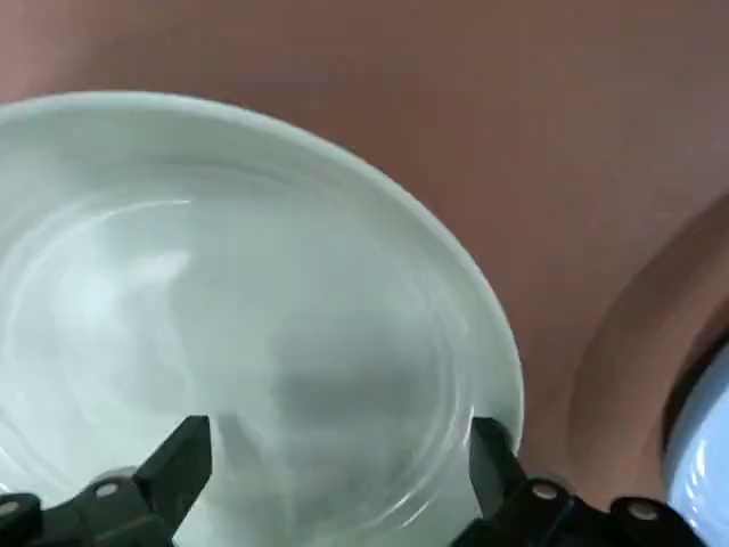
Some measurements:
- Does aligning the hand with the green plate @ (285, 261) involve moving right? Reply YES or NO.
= NO.
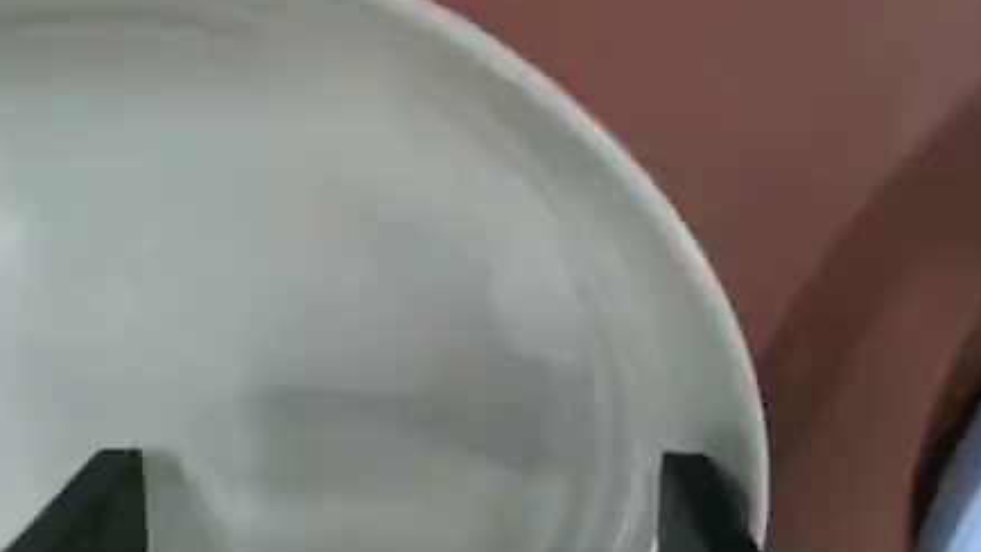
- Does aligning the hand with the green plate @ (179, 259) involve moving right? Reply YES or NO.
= NO.
